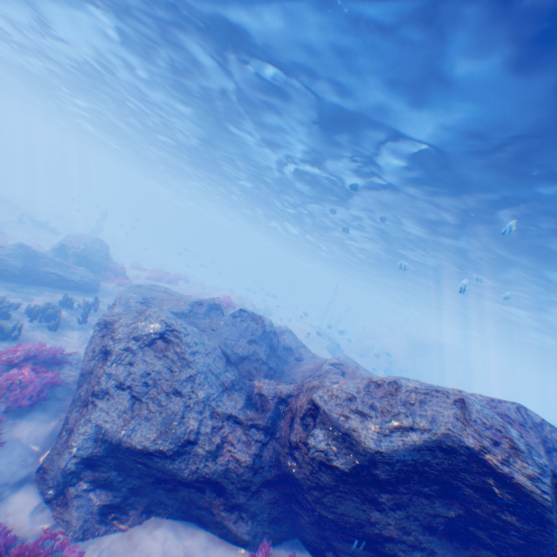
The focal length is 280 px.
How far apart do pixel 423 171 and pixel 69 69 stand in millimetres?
25159

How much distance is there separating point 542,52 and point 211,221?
7349 cm

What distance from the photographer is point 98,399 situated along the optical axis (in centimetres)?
633

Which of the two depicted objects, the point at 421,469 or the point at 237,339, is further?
the point at 237,339

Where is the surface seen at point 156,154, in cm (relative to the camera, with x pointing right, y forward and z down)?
(-1419, 3231, -1439)

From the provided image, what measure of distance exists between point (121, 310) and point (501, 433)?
31.8 ft

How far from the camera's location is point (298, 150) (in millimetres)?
15422

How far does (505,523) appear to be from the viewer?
4.16m

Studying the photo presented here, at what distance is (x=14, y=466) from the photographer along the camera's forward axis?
577cm

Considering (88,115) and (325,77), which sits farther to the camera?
(88,115)

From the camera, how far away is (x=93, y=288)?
15930mm

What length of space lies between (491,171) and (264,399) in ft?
36.2

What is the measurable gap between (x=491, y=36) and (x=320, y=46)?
450 cm

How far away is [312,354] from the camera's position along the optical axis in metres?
12.3

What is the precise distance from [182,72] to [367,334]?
39453 millimetres

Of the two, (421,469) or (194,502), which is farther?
(194,502)

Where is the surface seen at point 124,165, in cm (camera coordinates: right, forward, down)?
(-2990, 5391, -2182)

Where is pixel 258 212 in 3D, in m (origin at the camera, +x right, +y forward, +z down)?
(-2.65, 36.06, -8.51)

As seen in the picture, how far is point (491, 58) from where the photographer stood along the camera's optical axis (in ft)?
21.9

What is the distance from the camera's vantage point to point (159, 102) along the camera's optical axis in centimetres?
1809

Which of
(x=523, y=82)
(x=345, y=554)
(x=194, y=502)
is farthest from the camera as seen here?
(x=523, y=82)

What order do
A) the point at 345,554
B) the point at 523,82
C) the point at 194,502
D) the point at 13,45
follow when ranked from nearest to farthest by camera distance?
the point at 345,554 → the point at 194,502 → the point at 523,82 → the point at 13,45

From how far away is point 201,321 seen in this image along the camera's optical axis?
9.90 meters
